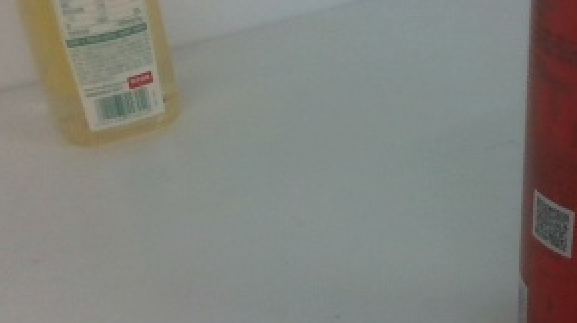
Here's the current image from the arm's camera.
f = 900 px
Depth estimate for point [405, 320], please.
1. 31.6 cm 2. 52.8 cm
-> 1
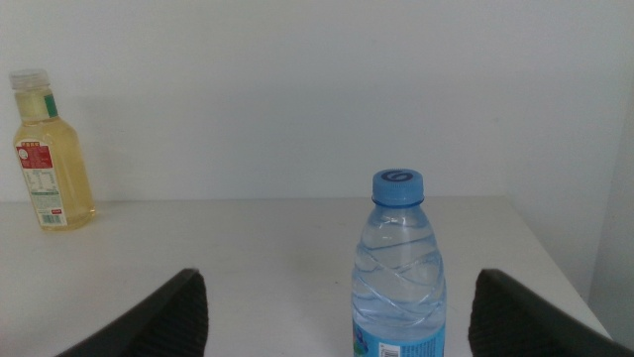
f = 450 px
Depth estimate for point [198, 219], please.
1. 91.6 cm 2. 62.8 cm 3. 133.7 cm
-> 2
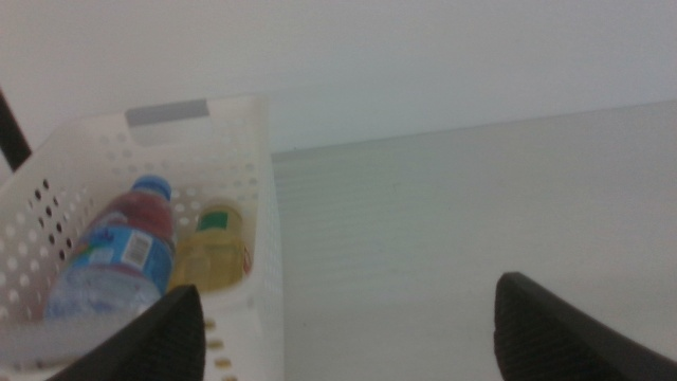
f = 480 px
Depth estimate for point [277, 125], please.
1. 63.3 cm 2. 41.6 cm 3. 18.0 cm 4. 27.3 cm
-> 1
